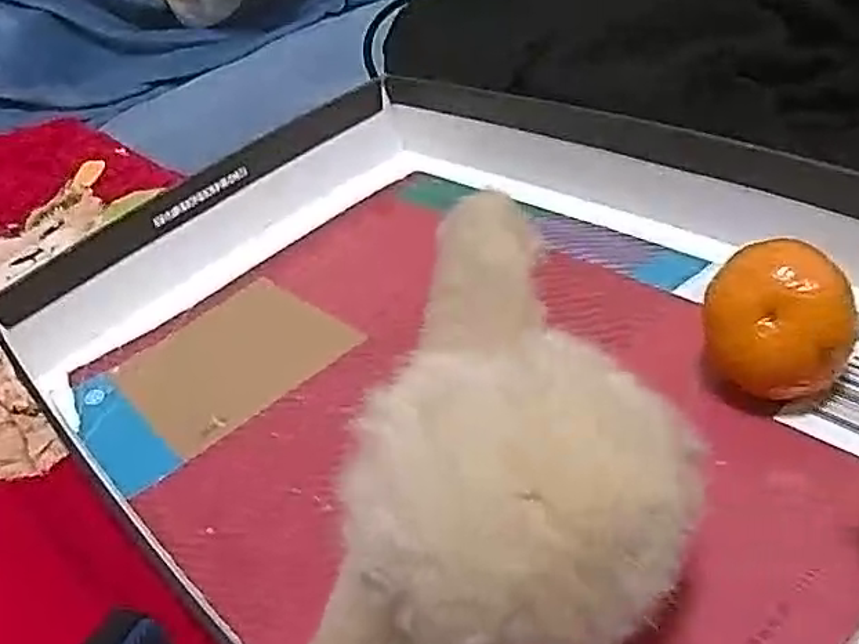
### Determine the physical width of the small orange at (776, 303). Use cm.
around 3.9 centimetres

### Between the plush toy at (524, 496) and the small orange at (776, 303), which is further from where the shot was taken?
the small orange

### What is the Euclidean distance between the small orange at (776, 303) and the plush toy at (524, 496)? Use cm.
around 10.1 centimetres

